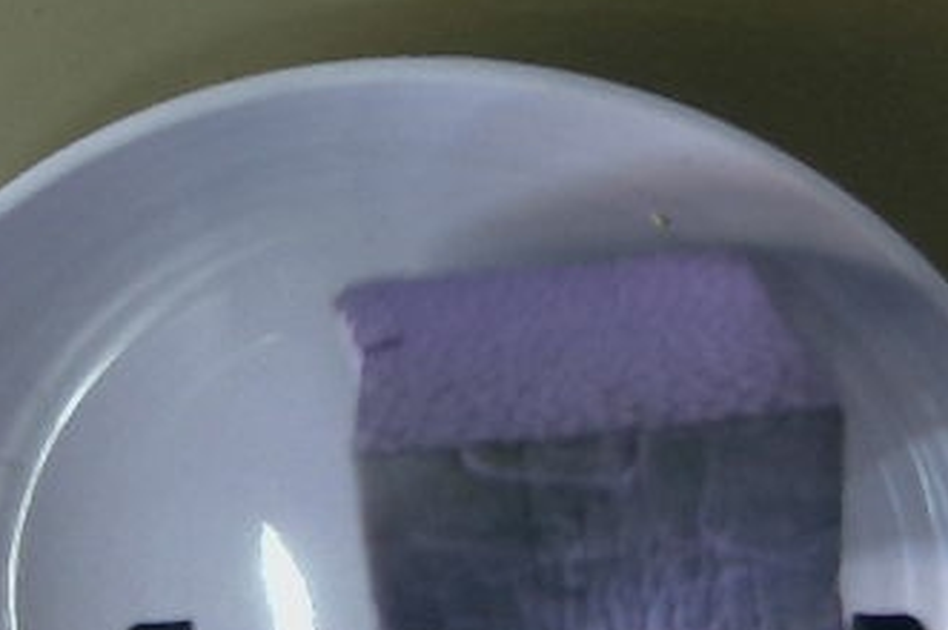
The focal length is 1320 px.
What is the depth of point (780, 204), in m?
0.185
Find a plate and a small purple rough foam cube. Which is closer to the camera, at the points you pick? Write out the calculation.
Plate: at (81, 433), depth ≈ 21.0 cm
Small purple rough foam cube: at (597, 448), depth ≈ 14.3 cm
Compare the depths: 14.3 < 21.0
Closer: small purple rough foam cube
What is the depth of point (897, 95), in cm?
20.1
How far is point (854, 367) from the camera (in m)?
0.200
